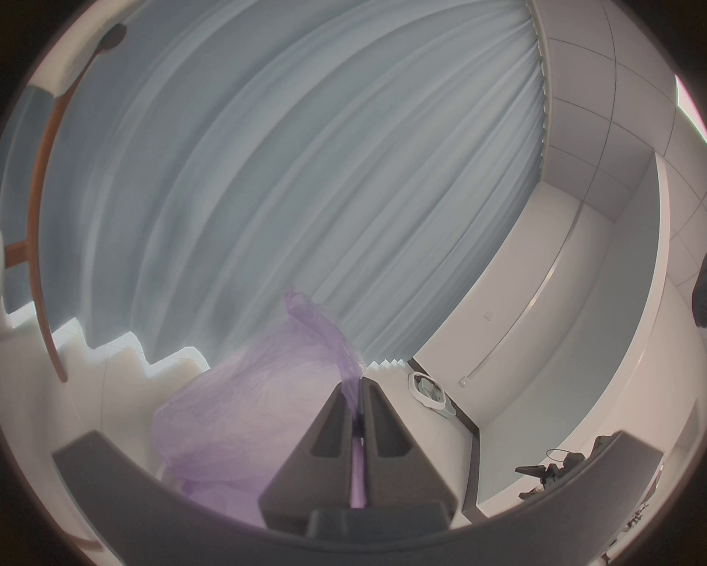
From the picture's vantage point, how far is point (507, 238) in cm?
169.7

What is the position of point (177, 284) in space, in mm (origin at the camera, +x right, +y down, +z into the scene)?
(-393, 2, 333)

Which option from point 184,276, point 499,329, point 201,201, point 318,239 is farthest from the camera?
point 499,329

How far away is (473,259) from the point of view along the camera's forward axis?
1341mm

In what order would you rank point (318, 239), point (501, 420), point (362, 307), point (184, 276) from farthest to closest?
point (501, 420), point (362, 307), point (318, 239), point (184, 276)

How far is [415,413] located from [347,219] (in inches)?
54.36

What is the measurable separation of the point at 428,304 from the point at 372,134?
1.136m

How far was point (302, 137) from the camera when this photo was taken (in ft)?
1.233

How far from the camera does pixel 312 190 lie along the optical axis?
45.2cm

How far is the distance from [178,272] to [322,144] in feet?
1.531

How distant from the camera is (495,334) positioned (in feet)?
5.167

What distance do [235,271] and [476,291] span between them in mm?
2091

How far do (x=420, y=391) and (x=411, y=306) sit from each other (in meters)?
0.942

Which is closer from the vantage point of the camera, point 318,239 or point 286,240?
point 286,240

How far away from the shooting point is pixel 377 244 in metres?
0.729

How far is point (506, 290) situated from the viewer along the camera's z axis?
5.328 ft

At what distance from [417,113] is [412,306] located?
0.985m

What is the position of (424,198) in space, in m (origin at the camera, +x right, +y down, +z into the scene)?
(0.279, -0.336, 0.691)

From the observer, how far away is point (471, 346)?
1674mm

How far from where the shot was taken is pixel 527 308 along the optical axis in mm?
1453

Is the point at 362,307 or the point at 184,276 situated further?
the point at 362,307

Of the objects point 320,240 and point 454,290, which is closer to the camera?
point 320,240

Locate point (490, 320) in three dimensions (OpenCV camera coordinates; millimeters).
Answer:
(1374, 369, 1646)
